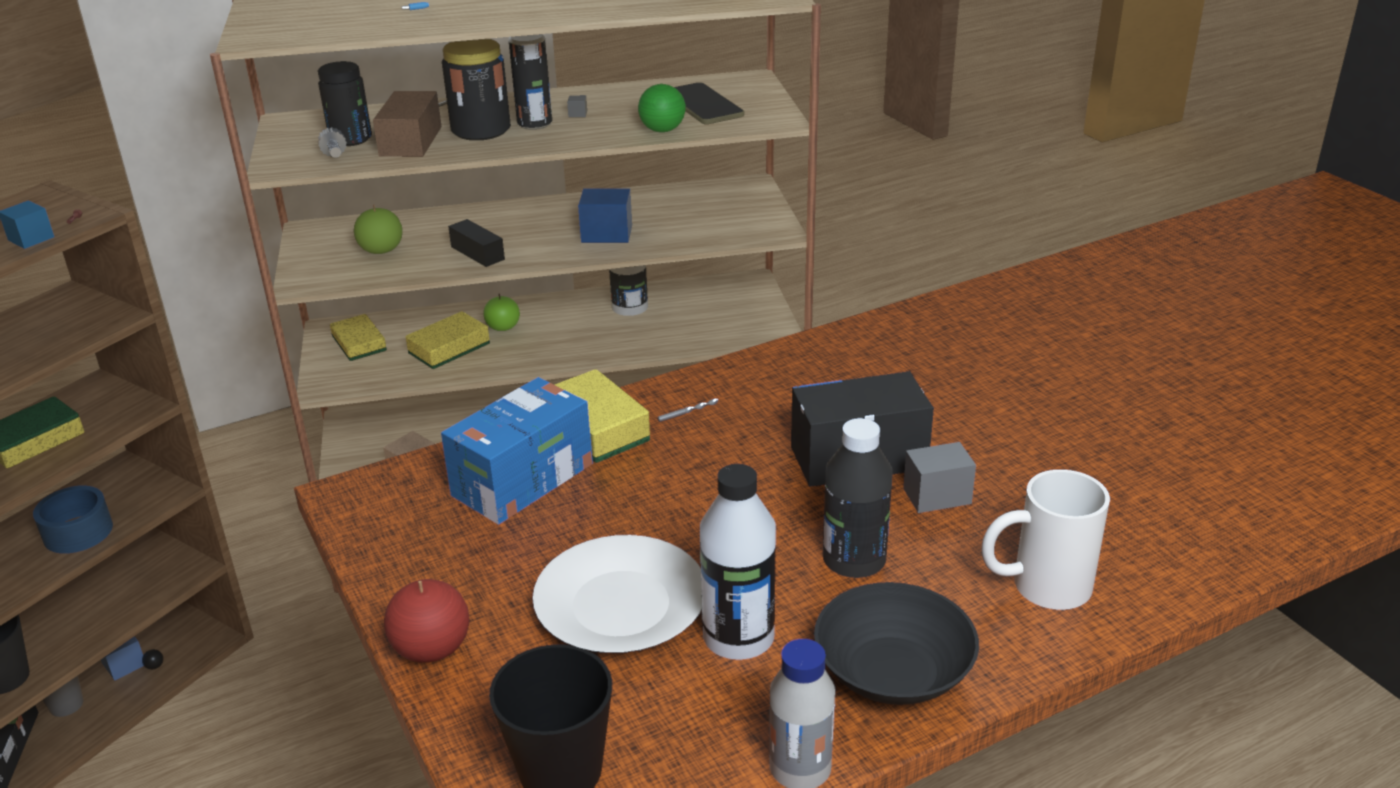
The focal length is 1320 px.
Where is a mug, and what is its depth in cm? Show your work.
Position in the image: (1054, 539)
Endpoints: (1031, 601), (1055, 470)
Apparent span = √((1055 − 1031)² + (601 − 470)²) = 133 px
Real span ≈ 11.1 cm
Depth = focal length × real span ÷ apparent span = 1320 × 11.1 ÷ 133 = 110.2 cm
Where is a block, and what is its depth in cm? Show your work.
Position in the image: (939, 477)
Endpoints: (934, 446), (944, 508)
Apparent span = √((944 − 934)² + (508 − 446)²) = 63 px
Real span ≈ 5.8 cm
Depth = focal length × real span ÷ apparent span = 1320 × 5.8 ÷ 63 = 121.5 cm
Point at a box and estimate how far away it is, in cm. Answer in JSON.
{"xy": [858, 400], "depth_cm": 123.7}
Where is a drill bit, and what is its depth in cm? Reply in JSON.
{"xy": [685, 410], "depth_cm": 135.0}
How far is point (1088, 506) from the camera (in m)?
1.101
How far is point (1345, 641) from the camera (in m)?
2.020
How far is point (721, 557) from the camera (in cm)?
100.4
